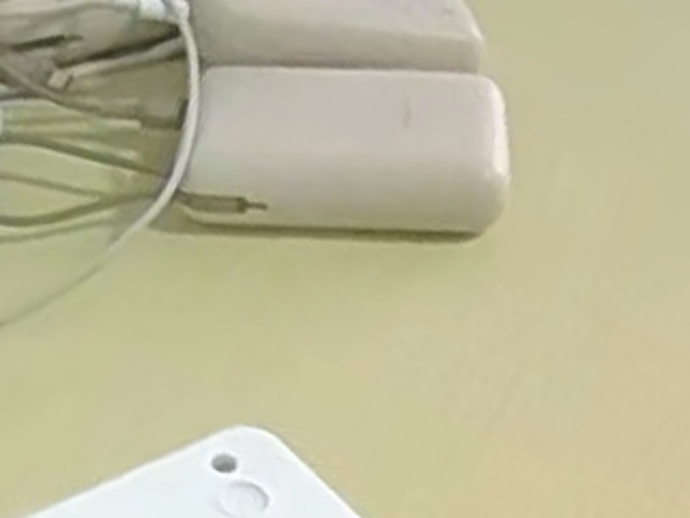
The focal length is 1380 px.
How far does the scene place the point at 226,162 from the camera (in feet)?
1.38

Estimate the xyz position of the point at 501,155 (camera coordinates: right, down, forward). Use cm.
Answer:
(4.9, -3.2, 43.2)

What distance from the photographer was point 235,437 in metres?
0.32

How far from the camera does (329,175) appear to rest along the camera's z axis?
1.383 ft

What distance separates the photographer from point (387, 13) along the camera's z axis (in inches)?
18.53

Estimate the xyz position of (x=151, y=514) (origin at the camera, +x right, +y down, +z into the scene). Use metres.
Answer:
(-0.041, 0.055, 0.294)

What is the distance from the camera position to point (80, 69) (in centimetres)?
50.3

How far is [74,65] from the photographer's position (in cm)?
50.3

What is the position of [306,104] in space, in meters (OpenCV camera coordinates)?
(-0.012, -0.049, 0.442)

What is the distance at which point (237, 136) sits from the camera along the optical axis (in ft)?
1.41

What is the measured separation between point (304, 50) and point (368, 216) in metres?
0.07

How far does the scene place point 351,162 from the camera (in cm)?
42.2

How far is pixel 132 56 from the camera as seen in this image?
19.84 inches
